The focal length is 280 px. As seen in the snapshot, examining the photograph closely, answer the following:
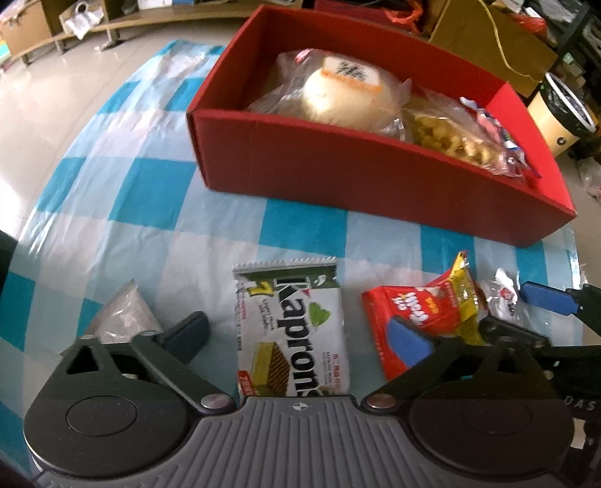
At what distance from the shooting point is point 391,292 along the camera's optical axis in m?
0.15

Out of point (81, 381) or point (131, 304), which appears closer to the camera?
point (81, 381)

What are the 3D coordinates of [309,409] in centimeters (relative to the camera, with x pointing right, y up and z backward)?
(0.2, -3.6, -5.8)

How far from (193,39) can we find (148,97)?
767mm

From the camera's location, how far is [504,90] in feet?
0.70

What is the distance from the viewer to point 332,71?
0.444 ft

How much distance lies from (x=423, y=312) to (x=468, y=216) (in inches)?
3.18

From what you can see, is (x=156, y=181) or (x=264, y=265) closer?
(x=264, y=265)

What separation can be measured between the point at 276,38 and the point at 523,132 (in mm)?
266

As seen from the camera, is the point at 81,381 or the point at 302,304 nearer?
the point at 81,381

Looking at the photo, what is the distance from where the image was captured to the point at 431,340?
3.84 inches

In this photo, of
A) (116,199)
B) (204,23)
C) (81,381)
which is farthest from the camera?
(204,23)

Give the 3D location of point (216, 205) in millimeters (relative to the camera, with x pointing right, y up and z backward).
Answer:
(-54, 32, -175)

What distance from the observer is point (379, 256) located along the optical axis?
0.18 m

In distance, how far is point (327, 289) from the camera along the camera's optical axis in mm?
144

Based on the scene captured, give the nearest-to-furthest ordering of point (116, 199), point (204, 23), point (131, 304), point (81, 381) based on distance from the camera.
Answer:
point (81, 381), point (131, 304), point (116, 199), point (204, 23)

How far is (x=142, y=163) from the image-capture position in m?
0.18

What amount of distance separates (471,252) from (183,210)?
0.699 ft

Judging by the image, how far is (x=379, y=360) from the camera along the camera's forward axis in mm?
155

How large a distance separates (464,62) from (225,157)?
0.27 metres

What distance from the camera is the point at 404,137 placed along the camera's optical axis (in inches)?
5.52

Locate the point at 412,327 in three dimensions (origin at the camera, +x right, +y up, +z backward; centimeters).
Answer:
(5.1, -3.3, -11.6)

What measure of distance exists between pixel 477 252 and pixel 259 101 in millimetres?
191
